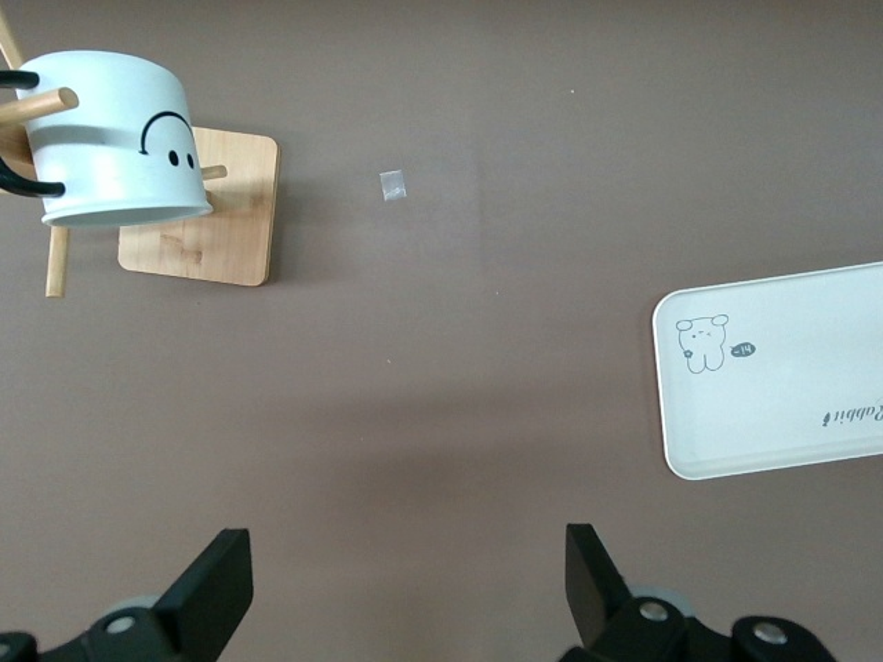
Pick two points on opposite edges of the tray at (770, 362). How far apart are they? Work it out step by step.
Physical size: about 21.5 cm
Edges: (763, 280), (788, 466)
Size in the image = sqrt((788 - 763)^2 + (466 - 280)^2) = 188 px
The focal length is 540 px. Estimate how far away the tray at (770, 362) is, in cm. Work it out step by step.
Distance from the camera = focal length * physical size / size in the image = 540 * 21.5 / 188 = 61.8 cm
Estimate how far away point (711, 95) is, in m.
0.569
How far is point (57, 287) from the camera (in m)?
0.345
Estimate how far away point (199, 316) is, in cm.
58.9
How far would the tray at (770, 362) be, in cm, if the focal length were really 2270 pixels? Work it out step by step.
Distance from the camera = focal length * physical size / size in the image = 2270 * 21.5 / 188 = 259.6 cm
